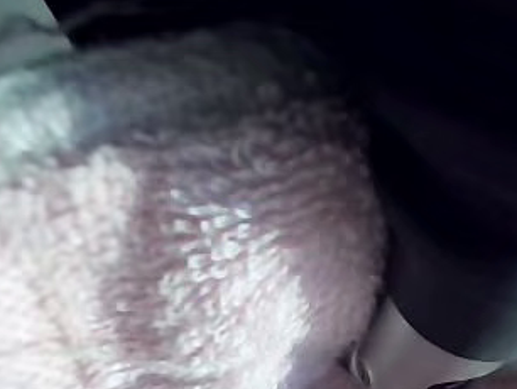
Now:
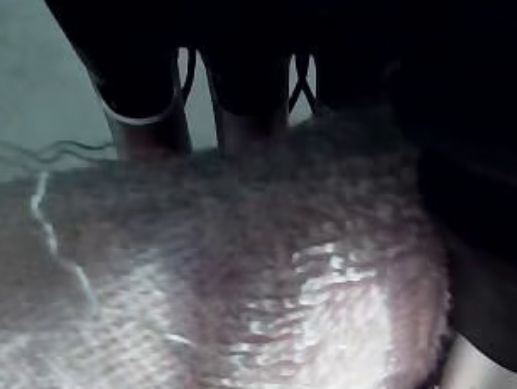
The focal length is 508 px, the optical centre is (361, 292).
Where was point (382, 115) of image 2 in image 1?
moved
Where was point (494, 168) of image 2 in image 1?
on the gripper
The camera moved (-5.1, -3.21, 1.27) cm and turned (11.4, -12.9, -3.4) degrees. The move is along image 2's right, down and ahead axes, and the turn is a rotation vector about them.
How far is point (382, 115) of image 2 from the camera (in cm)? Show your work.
Match in image 1: it moved, so can't triangulate
Depth ≈ 9.7 cm
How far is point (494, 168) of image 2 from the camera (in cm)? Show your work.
Match in image 1: it moves with the camera, so can't triangulate
Depth ≈ 6.2 cm
